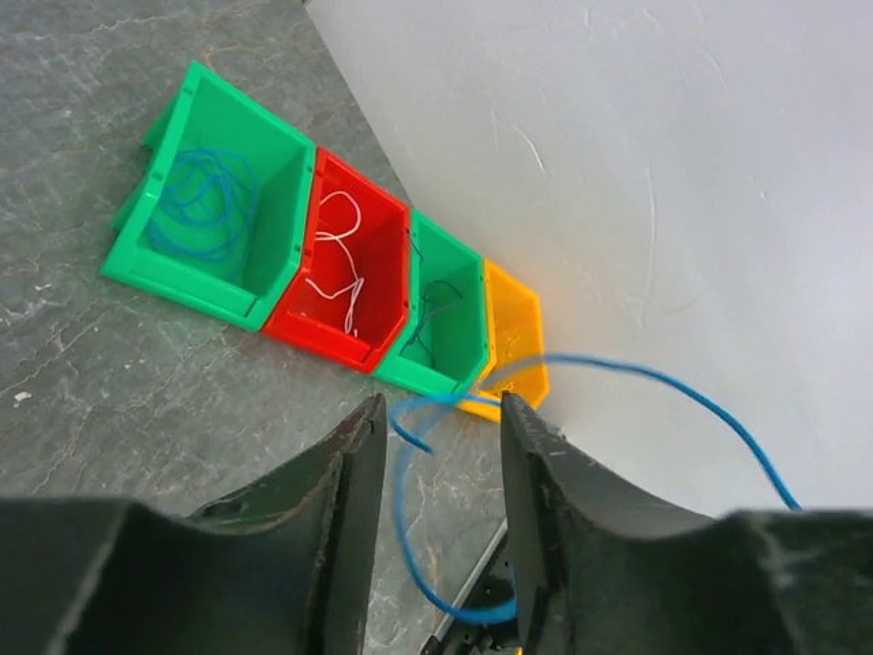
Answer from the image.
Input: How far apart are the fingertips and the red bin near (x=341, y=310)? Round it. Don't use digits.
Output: Forty-one centimetres.
